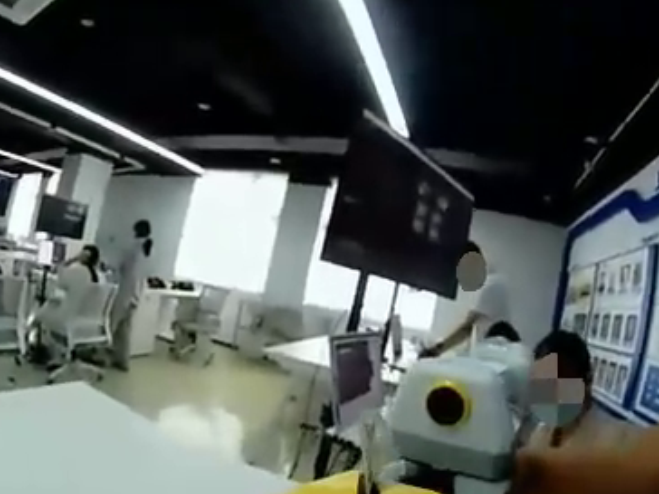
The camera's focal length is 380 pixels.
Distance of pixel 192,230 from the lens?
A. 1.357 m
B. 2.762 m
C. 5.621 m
C
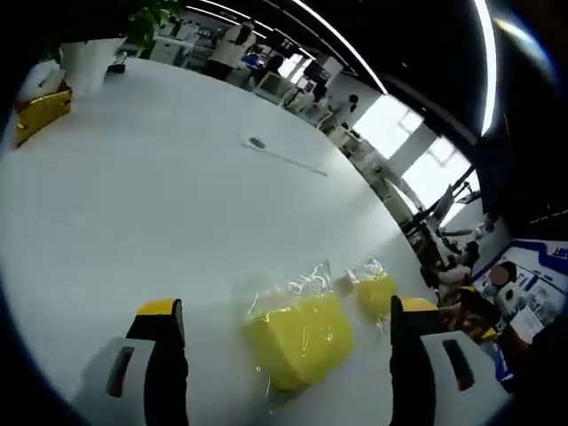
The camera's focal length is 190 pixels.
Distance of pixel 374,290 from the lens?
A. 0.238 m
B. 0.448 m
A
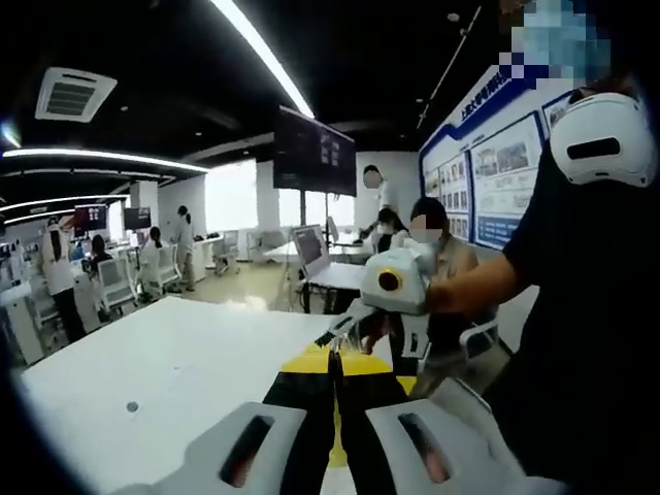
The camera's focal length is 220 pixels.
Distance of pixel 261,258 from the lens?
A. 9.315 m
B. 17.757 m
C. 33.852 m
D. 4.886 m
D
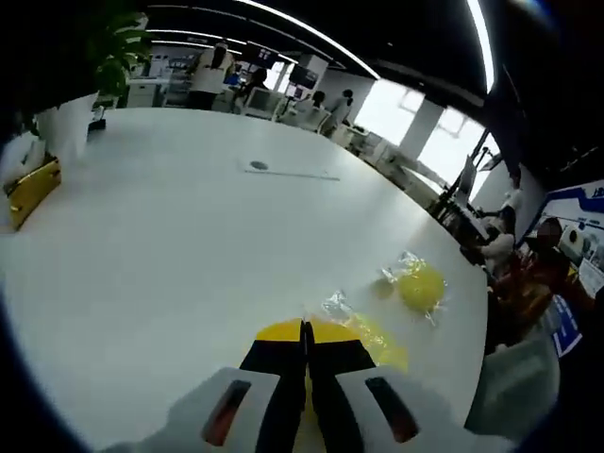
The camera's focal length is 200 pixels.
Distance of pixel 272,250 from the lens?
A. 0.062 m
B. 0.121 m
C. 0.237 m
C
